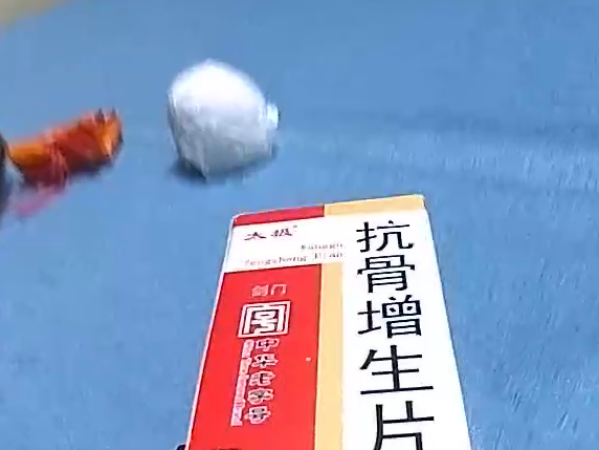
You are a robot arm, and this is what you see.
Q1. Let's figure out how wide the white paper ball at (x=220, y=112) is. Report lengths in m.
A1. 0.048

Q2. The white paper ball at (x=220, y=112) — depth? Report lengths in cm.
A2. 29.3

